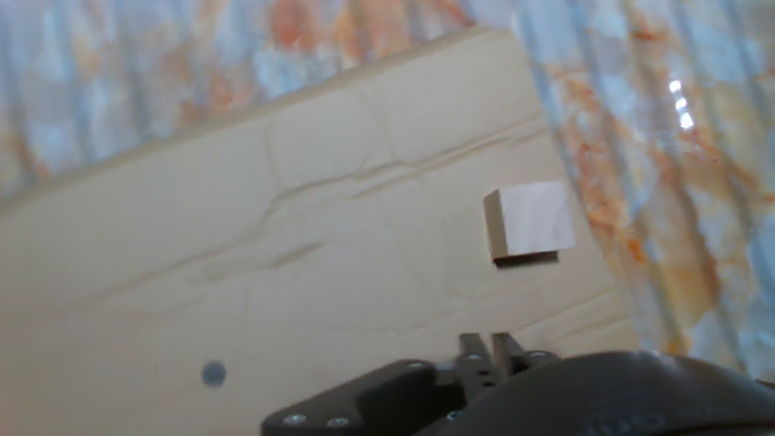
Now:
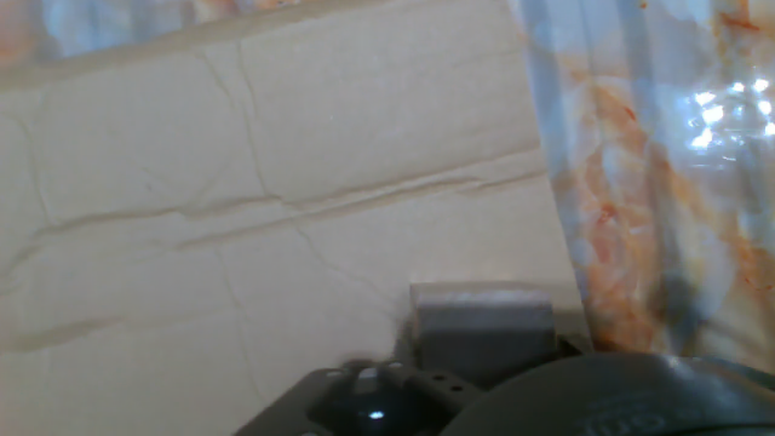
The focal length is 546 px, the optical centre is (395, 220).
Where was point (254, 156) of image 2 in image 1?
[389, 139]
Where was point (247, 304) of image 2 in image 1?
[396, 221]
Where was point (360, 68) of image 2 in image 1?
[439, 84]
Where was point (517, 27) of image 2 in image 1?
[521, 52]
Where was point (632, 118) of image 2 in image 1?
[591, 93]
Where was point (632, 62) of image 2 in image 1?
[586, 64]
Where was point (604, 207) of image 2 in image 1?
[582, 145]
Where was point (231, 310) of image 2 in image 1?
[388, 225]
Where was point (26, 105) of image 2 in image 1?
[258, 126]
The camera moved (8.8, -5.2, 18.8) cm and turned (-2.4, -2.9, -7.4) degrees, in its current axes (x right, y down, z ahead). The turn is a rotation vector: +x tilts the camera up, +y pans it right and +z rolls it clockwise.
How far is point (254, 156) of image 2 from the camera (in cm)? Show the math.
Match in image 1: (389, 139)
Lens distortion: small
Corrected for the turn = (389, 139) rotated by (2.4, 2.9, 7.4) degrees = (429, 117)
Shift in x = 429 - 254 = 175 px
Pixels from centre = 429 - 395 = 34 px
Depth = (focal length · move right - pixels from centre · move ahead) / shift = (546 · 8.8 - 34 · 18.8) / 175 = (4804.8 - 639.2) / 175 = 4165.6 / 175 = 23.8 cm
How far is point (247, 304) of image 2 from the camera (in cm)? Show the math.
Match in image 1: (396, 221)
Lens distortion: small
Corrected for the turn = (396, 221) rotated by (2.4, 2.9, 7.4) degrees = (425, 200)
Shift in x = 425 - 247 = 178 px
Pixels from centre = 425 - 395 = 30 px
Depth = (focal length · move right - pixels from centre · move ahead) / shift = (546 · 8.8 - 30 · 18.8) / 178 = (4804.8 - 564) / 178 = 4240.8 / 178 = 23.8 cm
